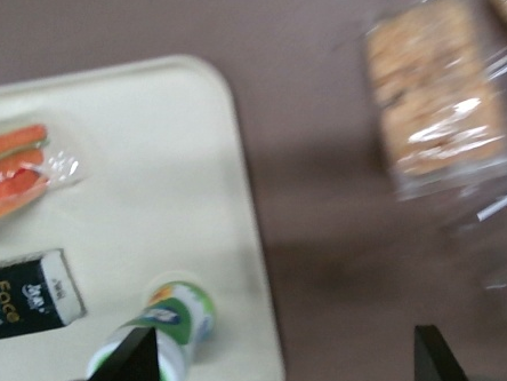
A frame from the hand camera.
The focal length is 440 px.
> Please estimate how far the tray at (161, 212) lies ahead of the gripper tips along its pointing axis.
~166 mm
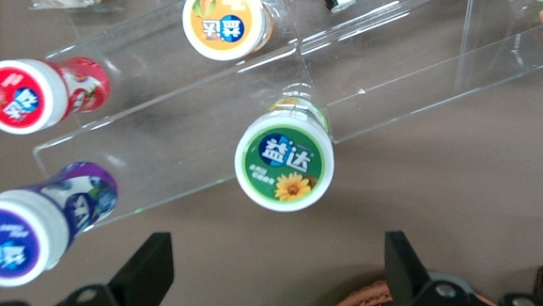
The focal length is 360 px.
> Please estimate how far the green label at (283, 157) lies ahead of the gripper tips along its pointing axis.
~44 mm
